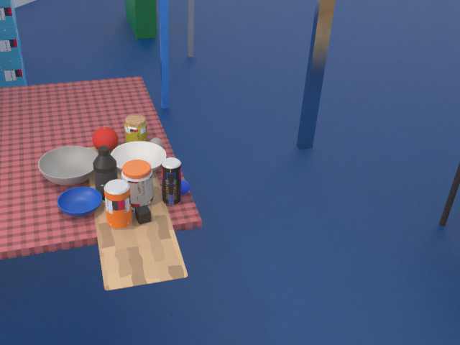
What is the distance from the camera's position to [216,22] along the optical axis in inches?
184.27

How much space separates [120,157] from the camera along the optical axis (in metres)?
1.777

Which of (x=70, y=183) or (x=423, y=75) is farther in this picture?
(x=423, y=75)

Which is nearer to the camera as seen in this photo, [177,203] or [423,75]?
[177,203]

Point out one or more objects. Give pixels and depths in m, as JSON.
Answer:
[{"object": "jar", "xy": [139, 182], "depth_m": 1.544}]

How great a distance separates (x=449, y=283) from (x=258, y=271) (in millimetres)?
777

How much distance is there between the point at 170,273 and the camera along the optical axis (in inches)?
54.74

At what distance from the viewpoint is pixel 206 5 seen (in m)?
5.032

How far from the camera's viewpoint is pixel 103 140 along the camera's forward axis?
1.778 m

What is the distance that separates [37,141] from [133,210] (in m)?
0.513

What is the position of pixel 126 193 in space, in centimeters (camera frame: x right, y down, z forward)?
(-26.7, 5.5, 146.6)

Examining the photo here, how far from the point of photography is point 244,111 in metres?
3.431

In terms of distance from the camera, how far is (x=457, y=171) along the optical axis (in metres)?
2.442

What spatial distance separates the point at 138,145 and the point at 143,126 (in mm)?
64

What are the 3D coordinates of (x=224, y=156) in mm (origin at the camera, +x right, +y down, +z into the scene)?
(-29, -86, 3002)

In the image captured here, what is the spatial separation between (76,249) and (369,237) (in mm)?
1264

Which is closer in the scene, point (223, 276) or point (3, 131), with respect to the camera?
point (3, 131)

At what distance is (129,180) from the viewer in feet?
5.064
